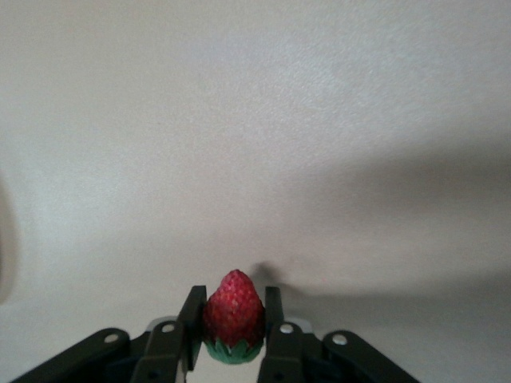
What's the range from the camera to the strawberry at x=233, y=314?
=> I'd say 5 in.
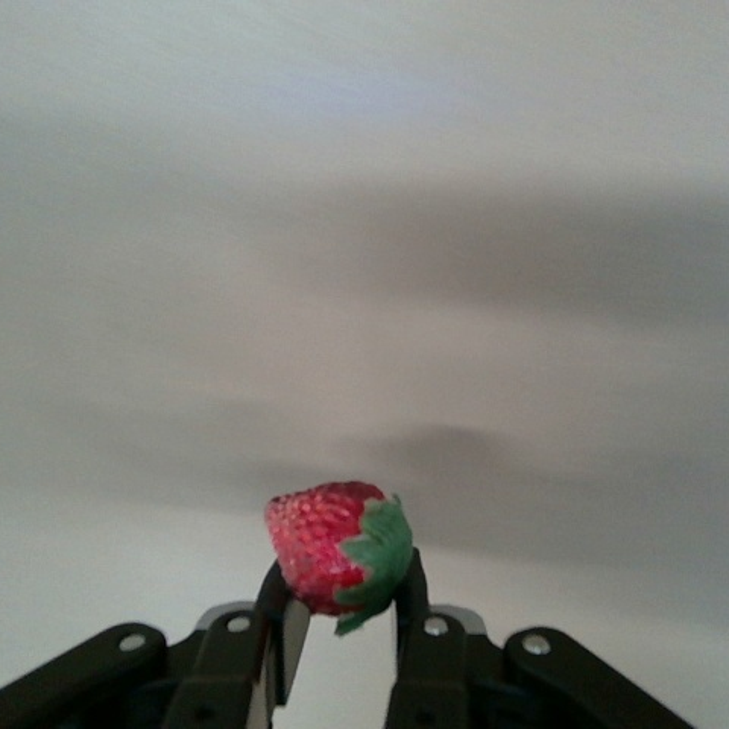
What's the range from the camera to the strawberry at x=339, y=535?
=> I'd say 5 in.
